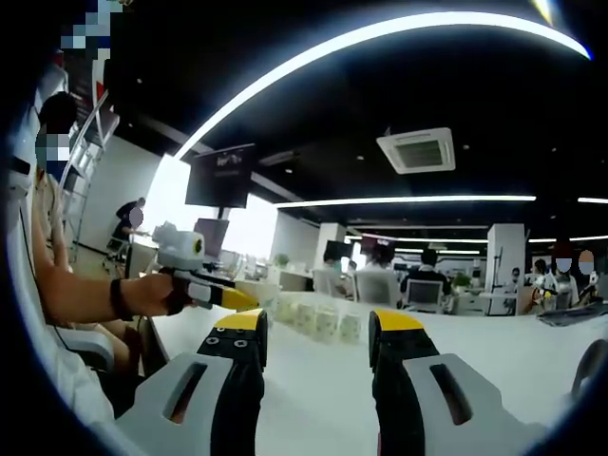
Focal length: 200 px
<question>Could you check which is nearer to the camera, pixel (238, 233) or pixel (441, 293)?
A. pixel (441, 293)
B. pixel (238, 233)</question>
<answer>A</answer>
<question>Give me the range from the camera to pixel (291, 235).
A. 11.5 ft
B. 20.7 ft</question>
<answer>B</answer>
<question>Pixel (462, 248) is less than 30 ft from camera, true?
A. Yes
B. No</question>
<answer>A</answer>
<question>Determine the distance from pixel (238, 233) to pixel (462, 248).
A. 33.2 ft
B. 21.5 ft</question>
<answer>B</answer>
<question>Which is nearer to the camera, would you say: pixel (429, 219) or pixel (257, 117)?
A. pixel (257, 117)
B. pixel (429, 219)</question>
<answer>A</answer>
